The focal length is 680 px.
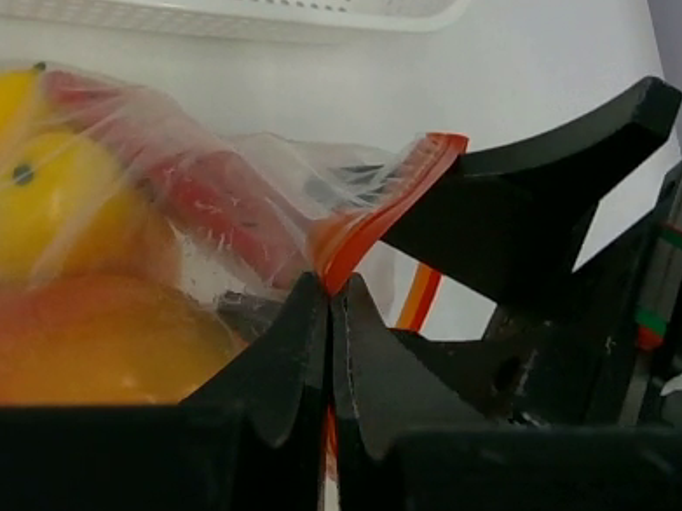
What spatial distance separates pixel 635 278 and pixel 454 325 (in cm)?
35.3

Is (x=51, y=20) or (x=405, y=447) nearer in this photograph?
(x=405, y=447)

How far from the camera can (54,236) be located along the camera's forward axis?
25.6cm

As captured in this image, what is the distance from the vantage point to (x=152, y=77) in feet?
1.28

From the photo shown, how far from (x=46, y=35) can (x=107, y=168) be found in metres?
0.13

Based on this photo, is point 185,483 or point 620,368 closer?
point 185,483

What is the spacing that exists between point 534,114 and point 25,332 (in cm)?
47.0

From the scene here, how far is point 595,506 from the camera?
1.27 inches

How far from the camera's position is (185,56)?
402 mm

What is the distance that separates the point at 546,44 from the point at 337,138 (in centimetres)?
26.2

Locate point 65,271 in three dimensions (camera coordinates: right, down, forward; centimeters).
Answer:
(-10.3, 0.6, 25.3)

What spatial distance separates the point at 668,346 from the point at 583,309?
2.3 centimetres

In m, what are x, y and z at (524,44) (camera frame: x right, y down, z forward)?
(0.159, -0.184, 0.584)

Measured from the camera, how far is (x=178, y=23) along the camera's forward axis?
1.190ft

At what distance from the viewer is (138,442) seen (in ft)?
0.11

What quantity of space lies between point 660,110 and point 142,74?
300mm

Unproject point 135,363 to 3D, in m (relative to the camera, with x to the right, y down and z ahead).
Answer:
(-0.067, 0.035, 0.223)

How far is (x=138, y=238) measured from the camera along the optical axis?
0.27m

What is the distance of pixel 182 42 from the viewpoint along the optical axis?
401 mm

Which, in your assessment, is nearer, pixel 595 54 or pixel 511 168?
pixel 511 168

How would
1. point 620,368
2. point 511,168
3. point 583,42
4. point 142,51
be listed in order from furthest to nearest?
point 583,42
point 142,51
point 511,168
point 620,368

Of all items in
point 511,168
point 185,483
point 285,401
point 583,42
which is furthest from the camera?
point 583,42

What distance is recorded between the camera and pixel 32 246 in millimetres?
255
